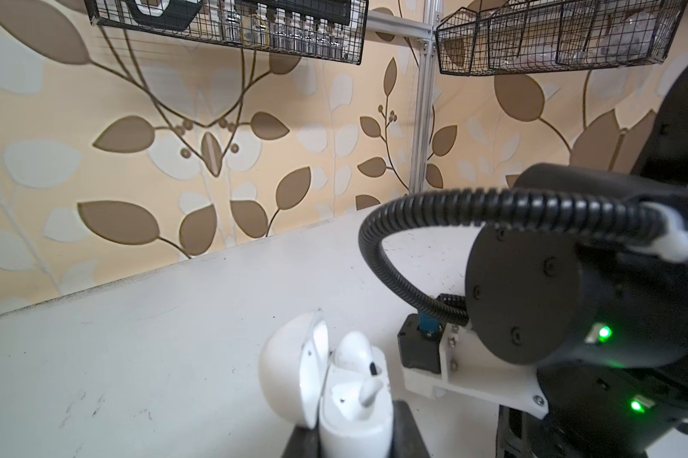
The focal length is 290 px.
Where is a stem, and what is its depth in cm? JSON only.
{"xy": [582, 114], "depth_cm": 59.9}
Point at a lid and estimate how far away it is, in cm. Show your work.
Location: (295, 351)
Edge pixels: (259, 359), (325, 371)
Size in pixels = √((325 - 259)² + (371 - 359)²) = 67 px
Actual size ≈ 1.9 cm
Distance = focal length × actual size / size in pixels = 290 × 1.9 / 67 = 8.2 cm
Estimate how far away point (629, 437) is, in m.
0.140
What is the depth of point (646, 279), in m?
0.088
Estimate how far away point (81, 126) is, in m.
0.433
